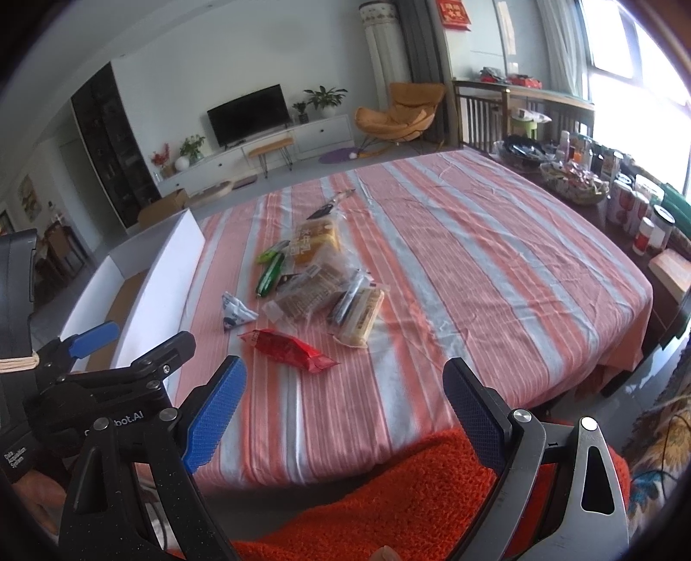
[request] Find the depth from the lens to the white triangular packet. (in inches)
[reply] 13.9 in.
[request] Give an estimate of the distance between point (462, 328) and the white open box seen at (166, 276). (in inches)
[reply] 18.5 in.
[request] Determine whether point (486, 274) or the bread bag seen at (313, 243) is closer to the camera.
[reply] Point (486, 274).
